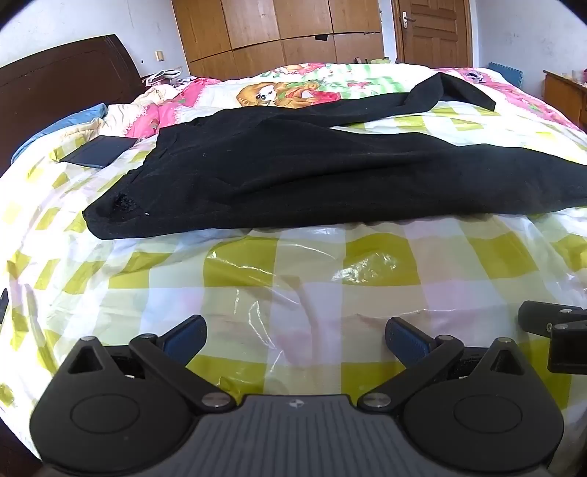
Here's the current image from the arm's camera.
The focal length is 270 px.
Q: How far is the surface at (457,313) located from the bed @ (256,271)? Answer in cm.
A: 14.7
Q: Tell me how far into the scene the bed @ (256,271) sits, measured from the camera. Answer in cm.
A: 20.6
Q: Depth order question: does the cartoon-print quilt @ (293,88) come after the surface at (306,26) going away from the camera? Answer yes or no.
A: no
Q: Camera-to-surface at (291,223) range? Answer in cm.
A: 24.5
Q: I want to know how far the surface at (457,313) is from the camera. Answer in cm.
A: 14.7
